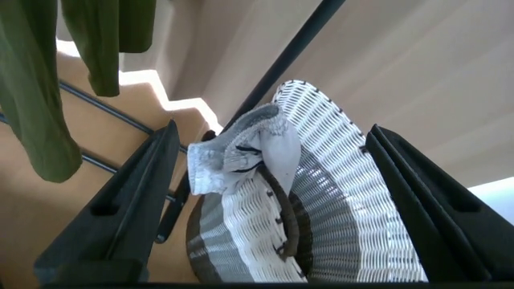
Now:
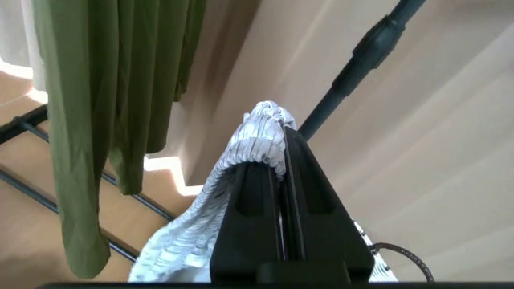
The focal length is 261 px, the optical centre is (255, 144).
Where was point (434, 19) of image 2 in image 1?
out of view
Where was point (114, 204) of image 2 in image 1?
[93, 120]
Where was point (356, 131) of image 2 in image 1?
[356, 29]
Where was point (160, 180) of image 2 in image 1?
[140, 94]
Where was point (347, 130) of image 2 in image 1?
[346, 29]
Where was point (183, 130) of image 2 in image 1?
[161, 35]
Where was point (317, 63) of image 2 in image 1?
out of view
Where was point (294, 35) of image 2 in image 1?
out of view
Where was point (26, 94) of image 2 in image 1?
out of view
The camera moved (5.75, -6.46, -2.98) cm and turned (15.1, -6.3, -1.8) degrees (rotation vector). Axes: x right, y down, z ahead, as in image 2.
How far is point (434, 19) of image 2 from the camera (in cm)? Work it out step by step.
In image 1: out of view, so can't triangulate
Estimated depth ≈ 46.1 cm
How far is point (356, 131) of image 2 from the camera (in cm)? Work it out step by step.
In image 1: (356, 29)
Lens distortion: small
Corrected for the turn = (356, 29) rotated by (-15.1, 6.3, 1.8) degrees = (384, 104)
Shift in x = 384 - 356 = 28 px
Pixels from centre = 384 - 255 = 129 px
Depth = (focal length · move right - pixels from centre · move ahead) / shift = (261 · 5.75 - 129 · (-2.98)) / 28 = (1500.75 - (-384.42)) / 28 = 1885.17 / 28 = 67.3 cm
